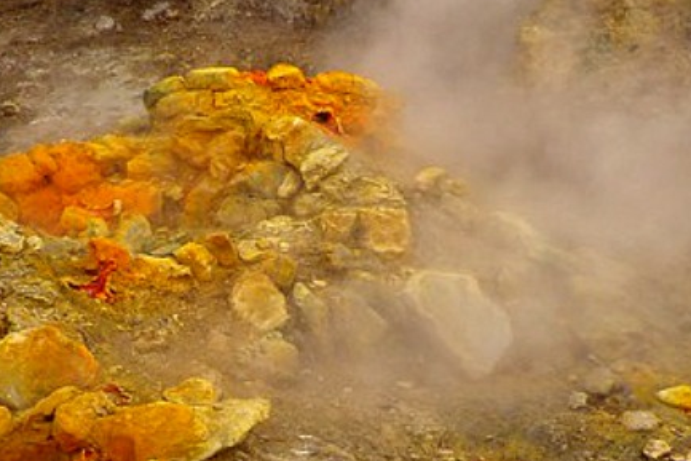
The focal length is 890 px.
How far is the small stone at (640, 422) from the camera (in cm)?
475.4
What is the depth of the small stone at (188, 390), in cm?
450.0
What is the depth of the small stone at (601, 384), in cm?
507.6
